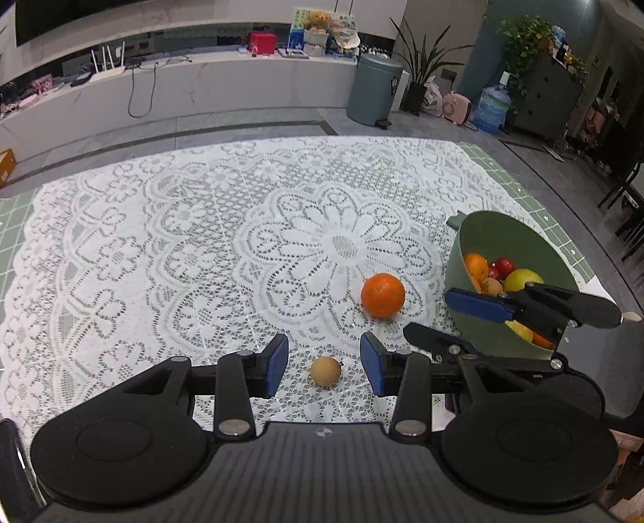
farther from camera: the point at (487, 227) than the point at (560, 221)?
No.

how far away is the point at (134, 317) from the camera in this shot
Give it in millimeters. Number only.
249

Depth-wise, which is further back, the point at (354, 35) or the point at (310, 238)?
point at (354, 35)

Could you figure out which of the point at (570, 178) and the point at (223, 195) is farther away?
point at (570, 178)

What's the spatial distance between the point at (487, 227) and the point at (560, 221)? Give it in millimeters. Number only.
1686

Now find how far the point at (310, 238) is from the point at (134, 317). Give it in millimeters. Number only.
216

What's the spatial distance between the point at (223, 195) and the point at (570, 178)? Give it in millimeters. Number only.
3189

